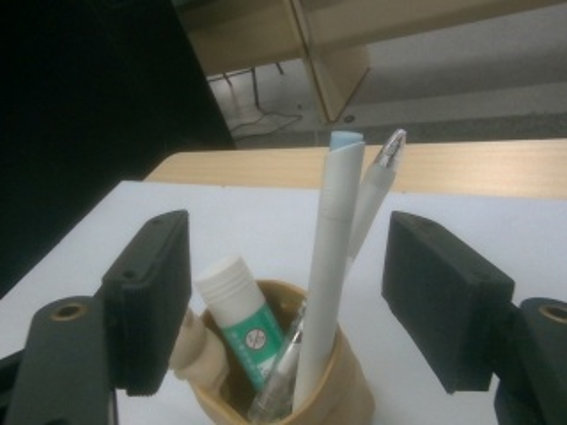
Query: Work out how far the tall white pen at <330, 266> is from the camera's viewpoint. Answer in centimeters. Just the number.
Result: 13.9
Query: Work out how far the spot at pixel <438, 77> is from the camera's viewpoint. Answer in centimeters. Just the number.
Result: 185.0
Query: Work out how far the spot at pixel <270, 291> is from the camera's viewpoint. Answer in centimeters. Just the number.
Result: 19.3
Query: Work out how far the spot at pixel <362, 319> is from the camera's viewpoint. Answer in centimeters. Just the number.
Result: 25.1
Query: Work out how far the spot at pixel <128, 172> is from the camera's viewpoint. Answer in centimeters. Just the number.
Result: 125.4
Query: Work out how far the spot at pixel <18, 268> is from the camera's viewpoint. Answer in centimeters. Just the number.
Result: 99.1
